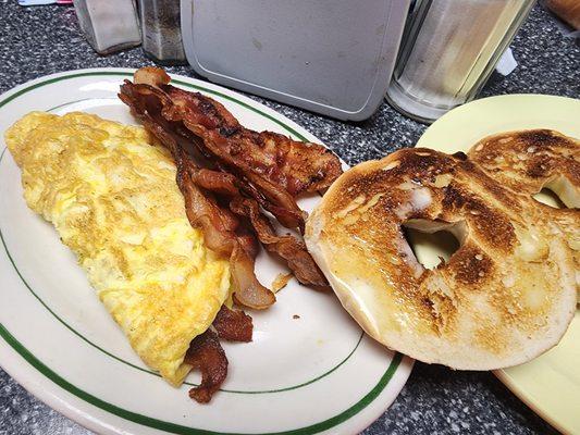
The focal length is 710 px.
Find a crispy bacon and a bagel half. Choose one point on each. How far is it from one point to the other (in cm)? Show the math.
Crispy bacon: at (205, 207), depth ≈ 32.0 cm
Bagel half: at (460, 291), depth ≈ 31.7 cm
Gap in the image plane ≈ 12.1 cm
Depth gap = 32.0 − 31.7 = 0.3 cm
Distance = √(gap in the image plane² + depth gap²) = √(12.1² + 0.3²) = 12.1 cm
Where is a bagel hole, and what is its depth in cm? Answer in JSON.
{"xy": [433, 240], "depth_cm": 35.1}
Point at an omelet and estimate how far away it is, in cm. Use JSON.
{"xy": [123, 230], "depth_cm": 30.7}
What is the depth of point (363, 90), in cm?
39.7
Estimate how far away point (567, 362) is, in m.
0.32
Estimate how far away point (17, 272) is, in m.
0.30
